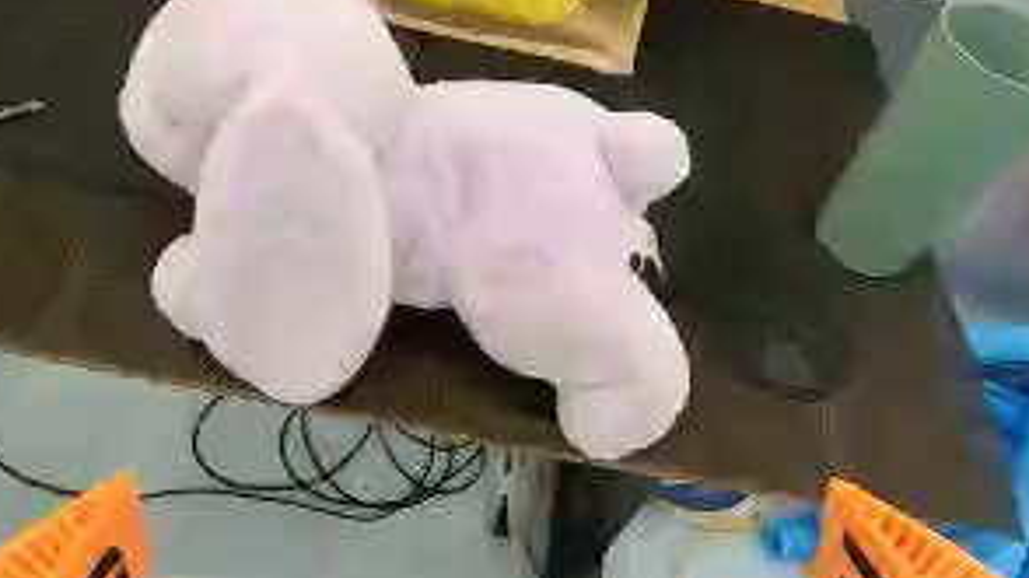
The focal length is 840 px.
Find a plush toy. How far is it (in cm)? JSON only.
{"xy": [355, 190], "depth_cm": 32.9}
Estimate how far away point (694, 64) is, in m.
0.677
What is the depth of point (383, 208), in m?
0.344
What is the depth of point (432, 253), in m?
0.391
